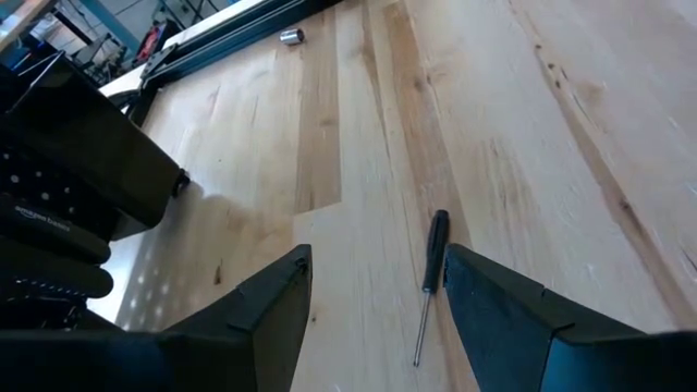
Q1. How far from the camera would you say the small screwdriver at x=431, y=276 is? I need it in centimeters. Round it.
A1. 21 cm

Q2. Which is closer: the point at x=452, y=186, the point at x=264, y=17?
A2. the point at x=452, y=186

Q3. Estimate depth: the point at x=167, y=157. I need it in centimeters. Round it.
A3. 35 cm

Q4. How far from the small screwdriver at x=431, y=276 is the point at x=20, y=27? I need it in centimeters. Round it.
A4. 318 cm

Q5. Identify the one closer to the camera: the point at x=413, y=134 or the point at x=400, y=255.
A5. the point at x=400, y=255

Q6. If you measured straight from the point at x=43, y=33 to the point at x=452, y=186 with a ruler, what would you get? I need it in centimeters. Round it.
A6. 447 cm

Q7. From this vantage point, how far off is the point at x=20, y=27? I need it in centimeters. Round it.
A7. 225 cm

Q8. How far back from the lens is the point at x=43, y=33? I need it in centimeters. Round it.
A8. 325 cm

